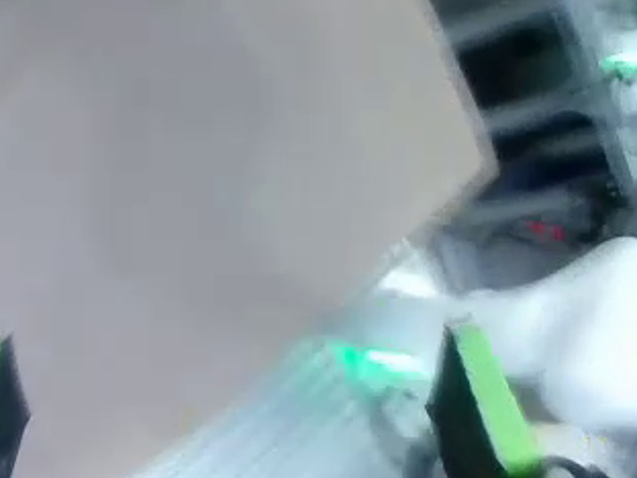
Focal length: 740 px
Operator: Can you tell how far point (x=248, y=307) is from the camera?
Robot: 28.4 in
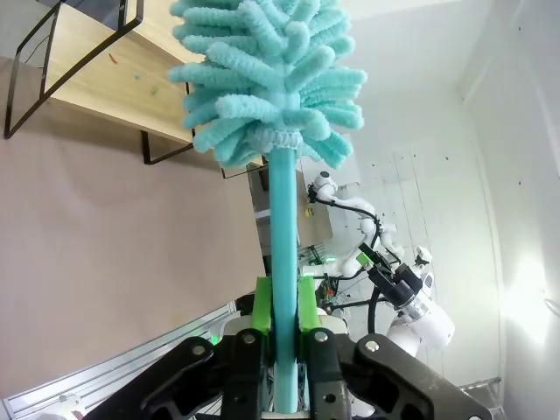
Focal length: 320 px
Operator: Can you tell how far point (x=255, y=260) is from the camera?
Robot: 49.3 in
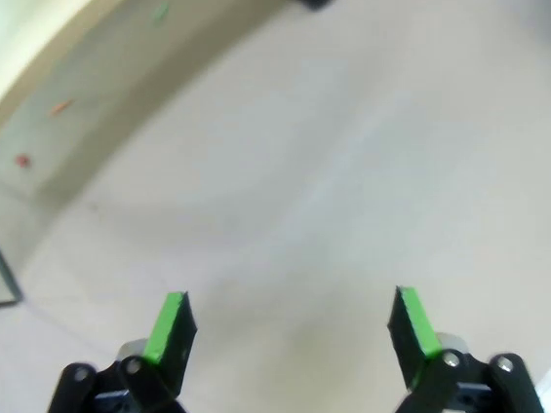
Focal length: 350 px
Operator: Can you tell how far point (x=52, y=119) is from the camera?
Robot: 11.9 in
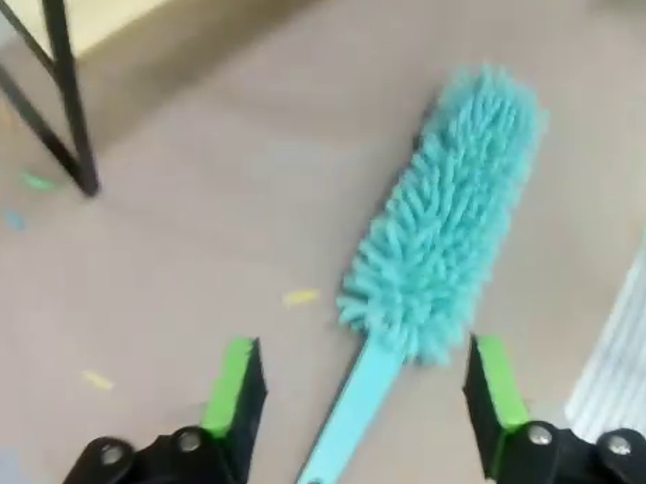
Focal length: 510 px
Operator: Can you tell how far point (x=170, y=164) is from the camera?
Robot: 15.2 in
